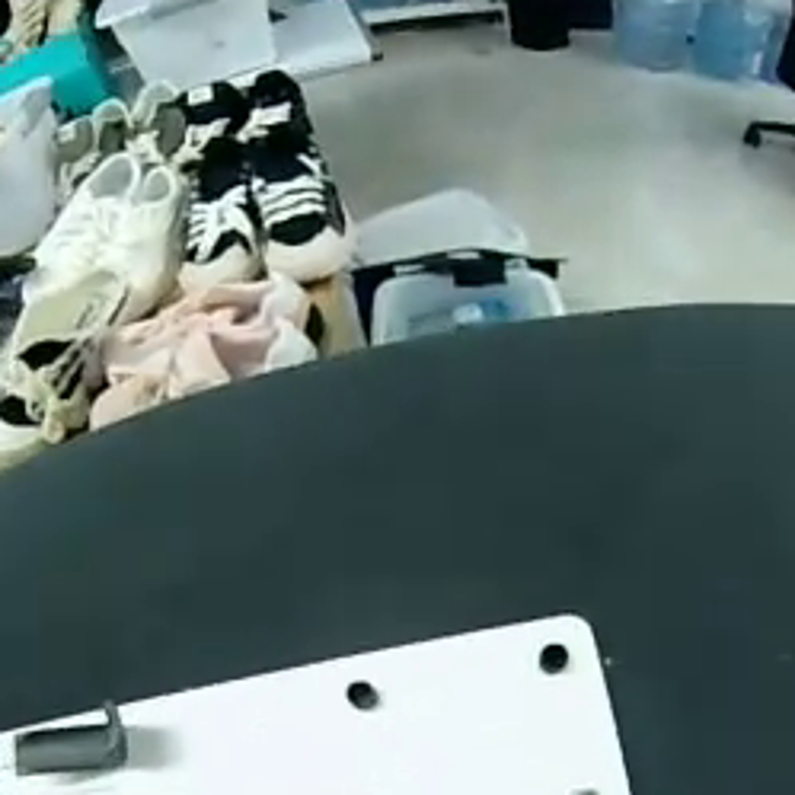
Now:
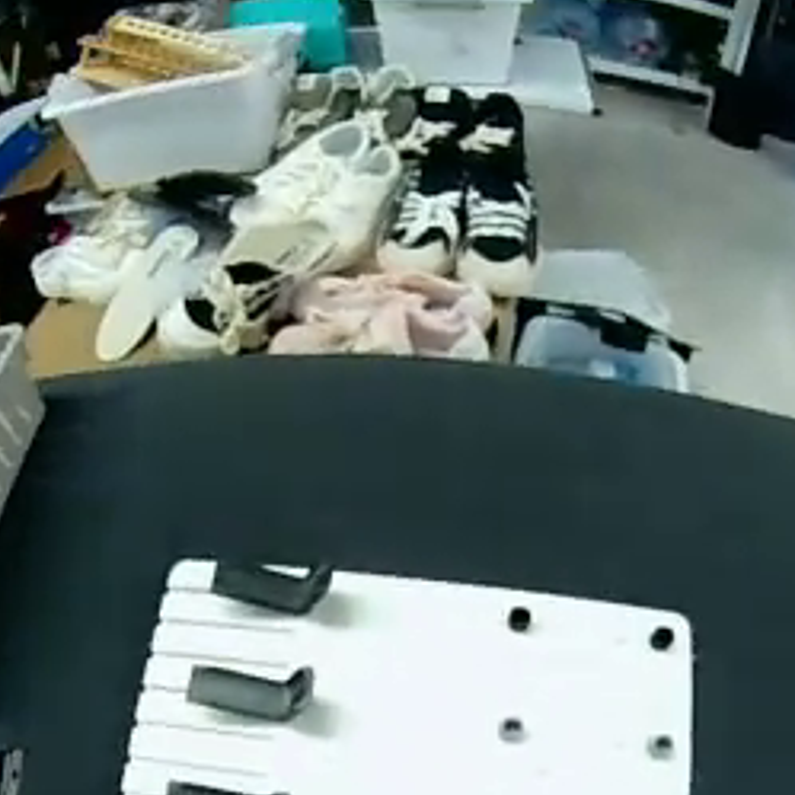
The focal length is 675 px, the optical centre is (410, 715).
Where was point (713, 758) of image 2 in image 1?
[658, 777]
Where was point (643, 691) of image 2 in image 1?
[544, 730]
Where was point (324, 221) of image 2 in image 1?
[112, 269]
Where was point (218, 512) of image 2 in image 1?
[34, 659]
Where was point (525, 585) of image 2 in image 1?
[371, 644]
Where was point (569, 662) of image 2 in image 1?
[439, 726]
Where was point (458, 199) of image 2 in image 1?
[243, 194]
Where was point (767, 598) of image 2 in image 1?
[682, 549]
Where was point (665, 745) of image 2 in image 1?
out of view
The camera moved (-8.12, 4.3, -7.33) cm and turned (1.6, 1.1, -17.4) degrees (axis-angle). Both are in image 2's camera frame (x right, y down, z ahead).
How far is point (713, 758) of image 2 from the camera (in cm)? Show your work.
Same point in image 1: (658, 777)
Lens distortion: too large to triangulate
Estimated depth ≈ 34.5 cm
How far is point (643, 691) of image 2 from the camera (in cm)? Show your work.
Same point in image 1: (544, 730)
Lens distortion: too large to triangulate
Estimated depth ≈ 34.7 cm
